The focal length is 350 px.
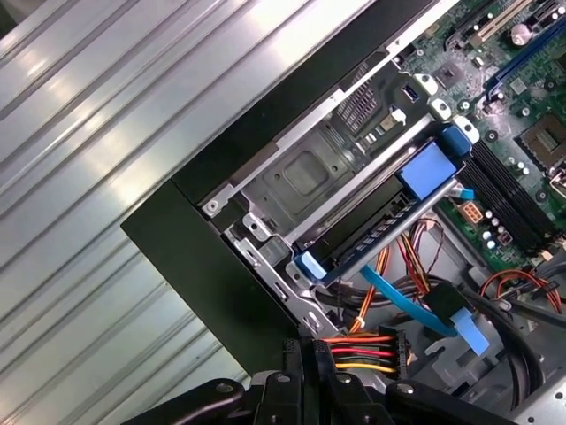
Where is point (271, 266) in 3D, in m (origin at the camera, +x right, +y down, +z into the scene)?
(-0.007, 0.027, 0.195)

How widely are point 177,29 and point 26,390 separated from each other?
396 millimetres

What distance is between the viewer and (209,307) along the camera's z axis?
0.175m

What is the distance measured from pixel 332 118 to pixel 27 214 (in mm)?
321

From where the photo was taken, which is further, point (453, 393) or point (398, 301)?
point (453, 393)

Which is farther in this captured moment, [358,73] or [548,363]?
[548,363]

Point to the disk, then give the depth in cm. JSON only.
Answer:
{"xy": [371, 222], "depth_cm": 19.5}

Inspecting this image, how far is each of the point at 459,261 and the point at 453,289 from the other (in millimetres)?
218

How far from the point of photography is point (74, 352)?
13.82 inches

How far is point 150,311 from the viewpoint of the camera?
1.153 ft

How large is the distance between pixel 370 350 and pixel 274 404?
89 mm

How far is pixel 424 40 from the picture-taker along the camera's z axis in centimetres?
33.0

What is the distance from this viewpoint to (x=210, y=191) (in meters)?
0.175

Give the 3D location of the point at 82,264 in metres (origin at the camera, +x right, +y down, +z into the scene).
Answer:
(-0.203, 0.048, 0.352)

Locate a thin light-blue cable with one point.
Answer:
[402, 302]

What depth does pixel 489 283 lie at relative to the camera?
319 mm

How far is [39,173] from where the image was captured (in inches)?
13.83

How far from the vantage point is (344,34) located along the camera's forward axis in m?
0.175

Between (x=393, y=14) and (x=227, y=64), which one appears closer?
(x=393, y=14)
